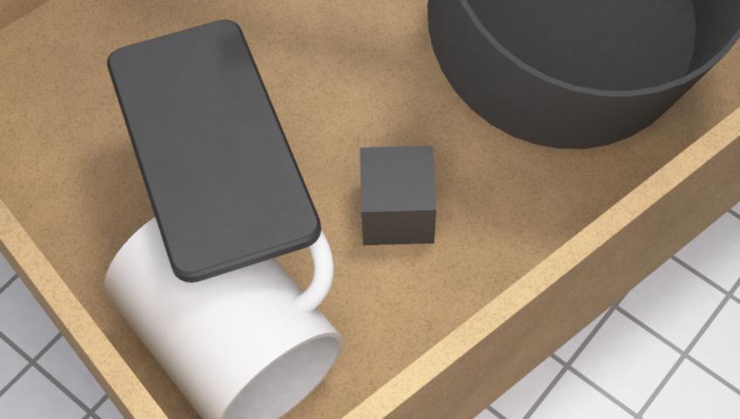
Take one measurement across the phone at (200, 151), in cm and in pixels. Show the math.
True size ≈ 7.6 cm
Opposite edges: (140, 171), (281, 125)
Size in the image = √((281 − 140)² + (171 − 125)²) = 148 px
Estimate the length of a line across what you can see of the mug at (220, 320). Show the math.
True size ≈ 11.5 cm
Opposite edges: (120, 313), (336, 330)
Size in the image = √((336 − 120)² + (330 − 313)²) = 217 px
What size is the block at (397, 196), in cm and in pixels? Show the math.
True size ≈ 5.7 cm
Opposite edges: (396, 147), (399, 244)
Size in the image = √((399 − 396)² + (244 − 147)²) = 97 px
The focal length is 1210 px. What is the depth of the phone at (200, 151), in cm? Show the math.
Depth = focal length × true size ÷ size in the image = 1210 × 7.6 ÷ 148 = 62.1 cm
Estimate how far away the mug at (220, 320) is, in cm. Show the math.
Depth = focal length × true size ÷ size in the image = 1210 × 11.5 ÷ 217 = 64.1 cm
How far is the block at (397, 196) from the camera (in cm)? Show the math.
Depth = focal length × true size ÷ size in the image = 1210 × 5.7 ÷ 97 = 71.1 cm
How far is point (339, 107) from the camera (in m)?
0.750
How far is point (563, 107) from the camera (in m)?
0.638
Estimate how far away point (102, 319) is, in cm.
68.7
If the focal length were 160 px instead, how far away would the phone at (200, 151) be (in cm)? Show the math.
Depth = focal length × true size ÷ size in the image = 160 × 7.6 ÷ 148 = 8.2 cm
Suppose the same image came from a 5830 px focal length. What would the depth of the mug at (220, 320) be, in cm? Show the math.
Depth = focal length × true size ÷ size in the image = 5830 × 11.5 ÷ 217 = 309.0 cm
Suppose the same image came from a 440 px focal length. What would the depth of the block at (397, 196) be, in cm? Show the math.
Depth = focal length × true size ÷ size in the image = 440 × 5.7 ÷ 97 = 25.9 cm
